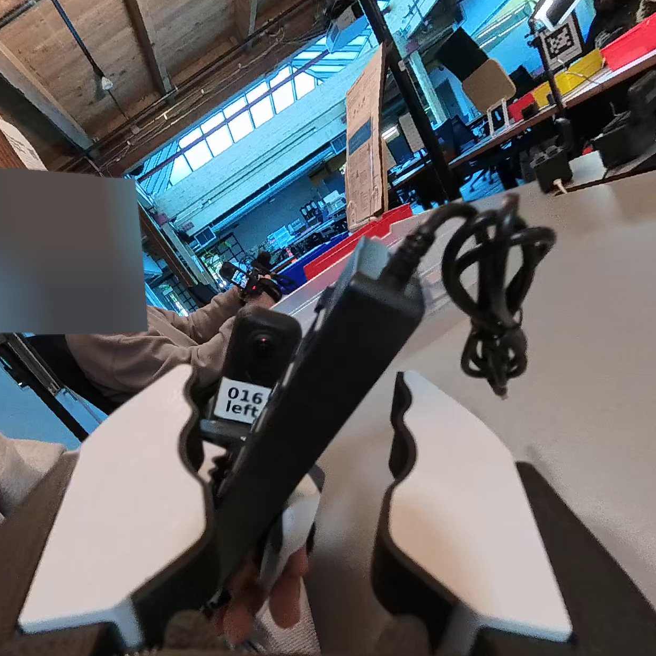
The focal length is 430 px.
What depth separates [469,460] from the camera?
0.297 ft

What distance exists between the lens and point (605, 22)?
290.2cm

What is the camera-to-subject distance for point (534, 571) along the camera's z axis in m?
0.066

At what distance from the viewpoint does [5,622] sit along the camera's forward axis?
0.168 feet

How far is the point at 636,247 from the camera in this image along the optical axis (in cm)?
42.6

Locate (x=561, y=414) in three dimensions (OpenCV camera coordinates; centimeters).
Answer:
(14.3, 5.8, 26.9)

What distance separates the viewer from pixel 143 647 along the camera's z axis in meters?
0.057

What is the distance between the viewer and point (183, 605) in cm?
6.2

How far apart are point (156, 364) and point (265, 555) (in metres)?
0.999

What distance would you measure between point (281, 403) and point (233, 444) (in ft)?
0.405

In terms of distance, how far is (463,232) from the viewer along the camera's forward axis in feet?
0.465

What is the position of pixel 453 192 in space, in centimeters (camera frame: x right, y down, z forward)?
(48.0, -49.5, 182.4)

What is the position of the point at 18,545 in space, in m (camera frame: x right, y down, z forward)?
(-0.051, 0.037, 0.062)

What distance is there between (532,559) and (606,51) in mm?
2612

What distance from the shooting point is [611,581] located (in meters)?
0.065

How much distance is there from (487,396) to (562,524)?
0.267 metres
